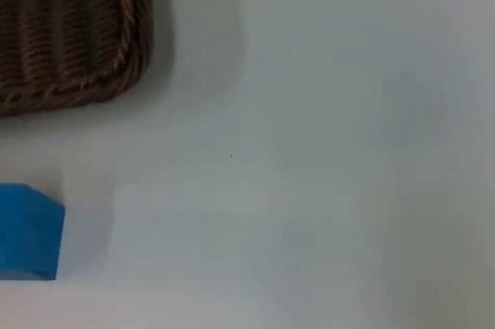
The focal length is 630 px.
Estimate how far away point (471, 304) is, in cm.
36.7
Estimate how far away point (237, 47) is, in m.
0.424
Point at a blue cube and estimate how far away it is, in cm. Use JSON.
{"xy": [20, 232], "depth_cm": 35.4}
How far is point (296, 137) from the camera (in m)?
0.403
